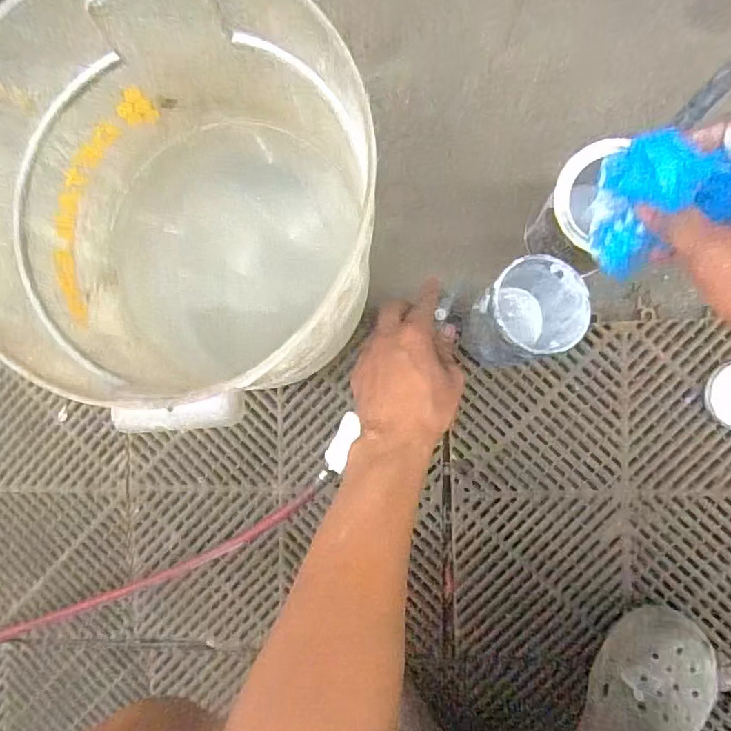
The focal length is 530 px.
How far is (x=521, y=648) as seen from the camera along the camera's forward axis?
0.624 m

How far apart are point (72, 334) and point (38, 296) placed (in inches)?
1.56

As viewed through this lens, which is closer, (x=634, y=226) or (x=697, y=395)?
(x=634, y=226)

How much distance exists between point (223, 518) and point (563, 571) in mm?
421

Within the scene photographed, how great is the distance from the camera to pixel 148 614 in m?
0.657

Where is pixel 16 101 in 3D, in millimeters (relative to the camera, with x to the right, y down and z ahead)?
(-275, -205, 415)

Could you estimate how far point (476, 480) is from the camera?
2.054ft

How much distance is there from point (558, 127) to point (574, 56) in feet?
0.262

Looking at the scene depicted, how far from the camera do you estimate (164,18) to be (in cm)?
41.7

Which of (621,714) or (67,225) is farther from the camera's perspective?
(621,714)

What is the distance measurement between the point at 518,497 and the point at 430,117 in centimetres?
46.7

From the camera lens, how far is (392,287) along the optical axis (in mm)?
628

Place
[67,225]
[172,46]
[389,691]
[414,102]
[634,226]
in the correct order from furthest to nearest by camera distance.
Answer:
[414,102]
[67,225]
[172,46]
[634,226]
[389,691]

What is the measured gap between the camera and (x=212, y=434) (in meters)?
0.652

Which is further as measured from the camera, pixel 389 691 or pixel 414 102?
pixel 414 102

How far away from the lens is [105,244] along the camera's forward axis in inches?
21.41

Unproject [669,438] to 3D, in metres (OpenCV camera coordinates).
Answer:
(0.349, 0.087, 0.614)

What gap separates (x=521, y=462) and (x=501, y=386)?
94mm

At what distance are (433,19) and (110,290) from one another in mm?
494

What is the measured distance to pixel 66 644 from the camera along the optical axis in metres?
0.655

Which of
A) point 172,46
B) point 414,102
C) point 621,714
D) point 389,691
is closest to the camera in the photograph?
point 389,691

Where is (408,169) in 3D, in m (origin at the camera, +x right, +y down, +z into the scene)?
(0.051, -0.234, 0.651)

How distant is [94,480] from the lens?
2.154ft
